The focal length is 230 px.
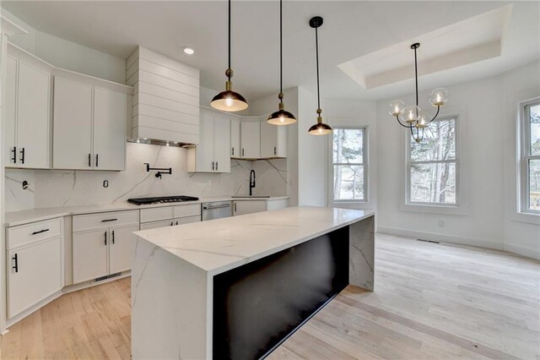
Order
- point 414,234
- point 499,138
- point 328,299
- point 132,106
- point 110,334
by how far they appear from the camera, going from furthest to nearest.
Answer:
point 414,234 > point 499,138 > point 132,106 > point 328,299 > point 110,334

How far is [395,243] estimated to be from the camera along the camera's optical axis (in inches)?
171

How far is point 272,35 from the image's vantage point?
279cm

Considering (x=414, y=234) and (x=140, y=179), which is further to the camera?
(x=414, y=234)

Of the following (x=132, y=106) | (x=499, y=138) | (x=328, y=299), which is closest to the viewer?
(x=328, y=299)

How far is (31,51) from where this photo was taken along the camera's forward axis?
2.61m

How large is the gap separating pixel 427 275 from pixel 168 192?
3843 millimetres

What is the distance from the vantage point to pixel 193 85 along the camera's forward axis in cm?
351

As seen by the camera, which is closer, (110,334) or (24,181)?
(110,334)

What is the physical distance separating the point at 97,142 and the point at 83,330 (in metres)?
2.01

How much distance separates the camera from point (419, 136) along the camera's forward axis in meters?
4.71

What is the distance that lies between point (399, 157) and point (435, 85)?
1429 mm

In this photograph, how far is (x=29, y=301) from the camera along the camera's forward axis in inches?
81.6

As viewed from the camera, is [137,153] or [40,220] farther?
[137,153]

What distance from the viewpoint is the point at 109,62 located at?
3180mm

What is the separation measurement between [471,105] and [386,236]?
9.30 ft

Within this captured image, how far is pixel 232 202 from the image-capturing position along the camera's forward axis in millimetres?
3965

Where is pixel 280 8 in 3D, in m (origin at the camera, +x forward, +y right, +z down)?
(2.25, 0.10, -1.65)

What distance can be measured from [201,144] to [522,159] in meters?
5.10

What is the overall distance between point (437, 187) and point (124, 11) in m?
5.53

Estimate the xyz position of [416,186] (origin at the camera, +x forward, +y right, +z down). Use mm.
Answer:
(4770, 2986, 129)

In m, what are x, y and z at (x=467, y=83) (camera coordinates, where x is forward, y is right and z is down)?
(4.18, 3.54, -1.73)

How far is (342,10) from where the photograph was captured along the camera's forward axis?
2379mm
